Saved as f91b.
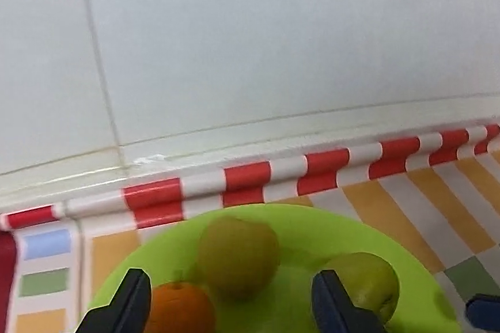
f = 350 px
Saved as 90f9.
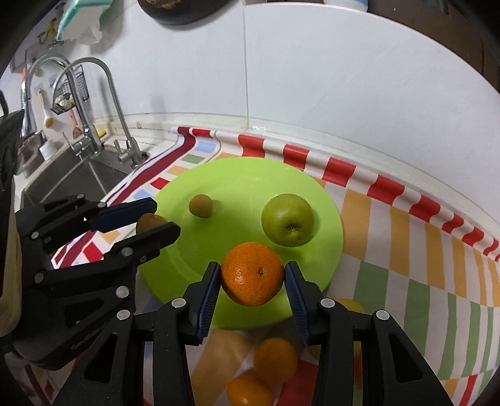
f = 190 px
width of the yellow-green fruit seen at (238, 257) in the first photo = 4.9cm.
